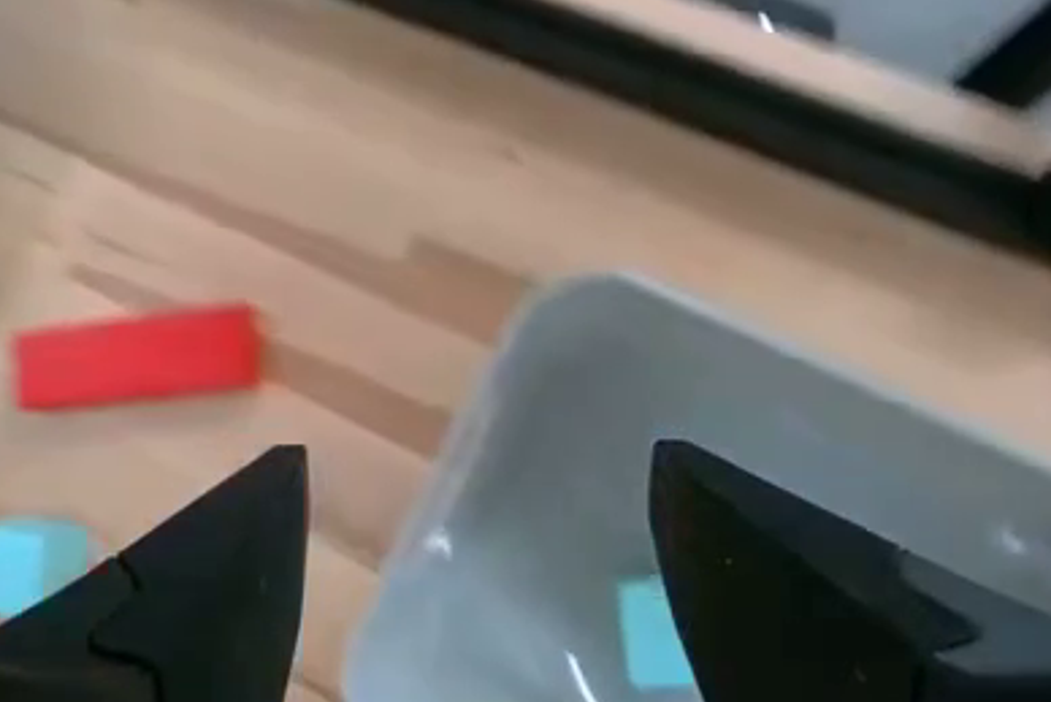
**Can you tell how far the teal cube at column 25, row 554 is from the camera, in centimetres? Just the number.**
30.1

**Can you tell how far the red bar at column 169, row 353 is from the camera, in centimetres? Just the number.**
31.6

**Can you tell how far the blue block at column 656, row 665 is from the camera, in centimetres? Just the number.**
25.7

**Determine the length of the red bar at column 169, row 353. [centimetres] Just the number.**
9.3

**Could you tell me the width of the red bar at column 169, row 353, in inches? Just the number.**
1.1

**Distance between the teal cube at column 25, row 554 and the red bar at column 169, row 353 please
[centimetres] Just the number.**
8.4

